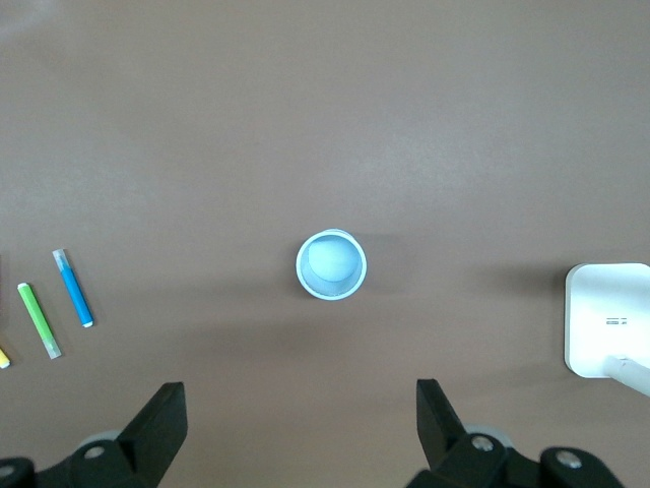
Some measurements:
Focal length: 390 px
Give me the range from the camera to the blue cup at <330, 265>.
~58.4 cm.
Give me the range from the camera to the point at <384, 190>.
~58.5 cm.
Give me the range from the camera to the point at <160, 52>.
~59.0 cm.
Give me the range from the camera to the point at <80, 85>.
~60.2 cm.
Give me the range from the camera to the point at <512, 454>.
~10.4 cm.
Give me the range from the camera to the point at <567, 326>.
~57.8 cm.
